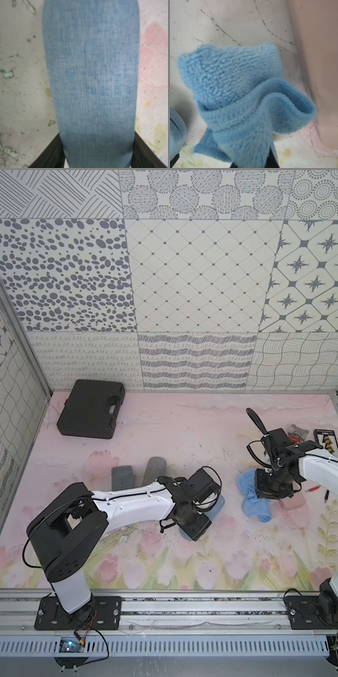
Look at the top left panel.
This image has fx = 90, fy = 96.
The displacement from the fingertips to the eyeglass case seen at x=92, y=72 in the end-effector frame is 0.3cm left, 6.6cm up and 0.8cm back.
